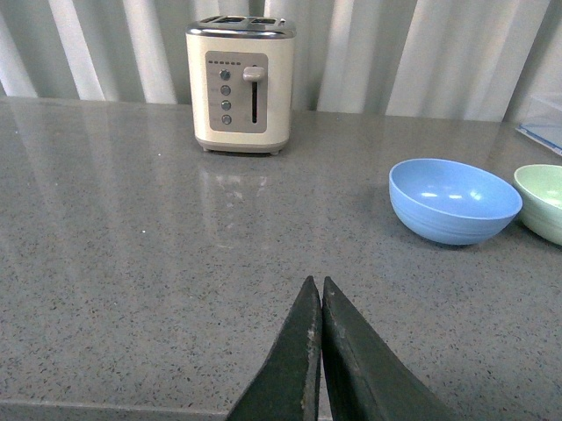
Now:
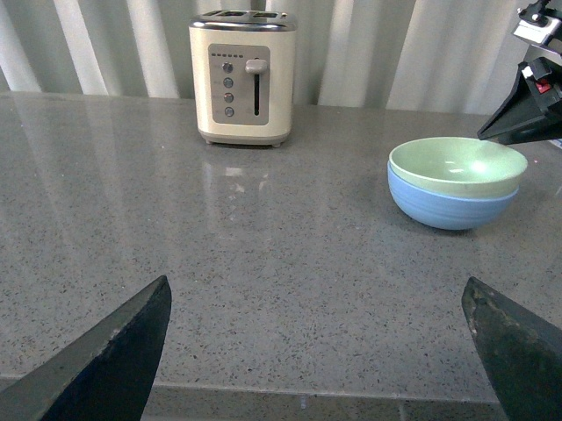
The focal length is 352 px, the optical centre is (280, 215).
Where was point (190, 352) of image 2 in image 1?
[183, 374]
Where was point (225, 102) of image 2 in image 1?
[222, 109]
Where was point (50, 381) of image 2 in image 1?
on the gripper
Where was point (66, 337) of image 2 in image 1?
[55, 358]
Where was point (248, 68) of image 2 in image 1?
[245, 76]
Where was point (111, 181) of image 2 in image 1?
[106, 190]
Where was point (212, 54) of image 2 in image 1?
[209, 62]
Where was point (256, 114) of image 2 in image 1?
[254, 122]
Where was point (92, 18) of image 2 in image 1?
[89, 23]
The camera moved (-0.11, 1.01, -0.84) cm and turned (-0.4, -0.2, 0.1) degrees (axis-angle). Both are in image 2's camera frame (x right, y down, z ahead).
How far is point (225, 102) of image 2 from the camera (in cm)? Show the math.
Match in image 1: (222, 109)
Lens distortion: small
Without the rotation = (222, 109) rotated by (0.4, 0.2, -0.1) degrees = (223, 106)
Disparity in y = 106 - 102 = 4 px, too small to triangulate
Depth ≈ 50.8 cm
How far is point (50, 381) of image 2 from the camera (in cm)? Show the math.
Match in image 1: it moves with the camera, so can't triangulate
Depth ≈ 6.2 cm
